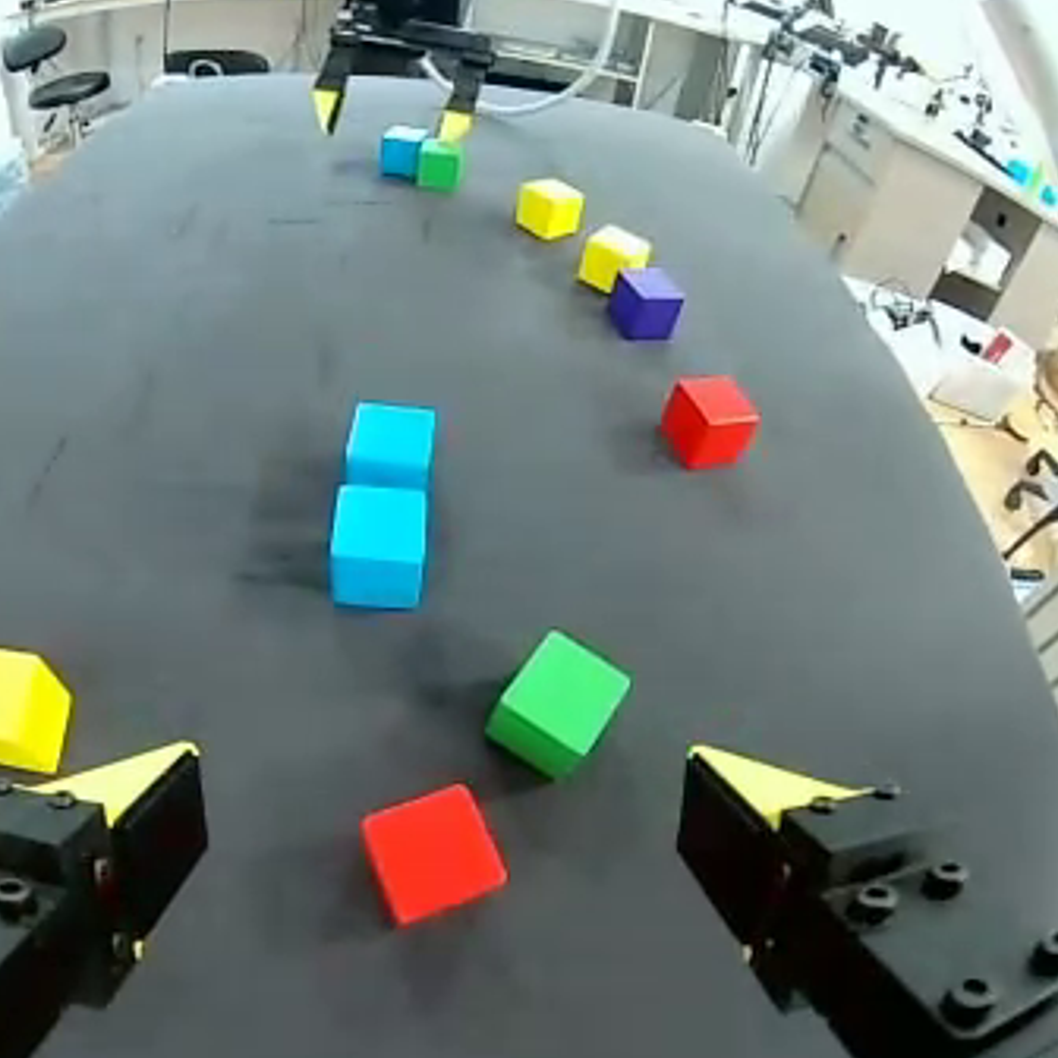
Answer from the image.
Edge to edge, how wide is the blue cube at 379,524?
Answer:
My estimate is 2.9 cm.
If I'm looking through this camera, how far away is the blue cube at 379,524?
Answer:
21.7 cm.
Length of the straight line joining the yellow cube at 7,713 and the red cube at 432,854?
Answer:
Looks like 12.9 cm.
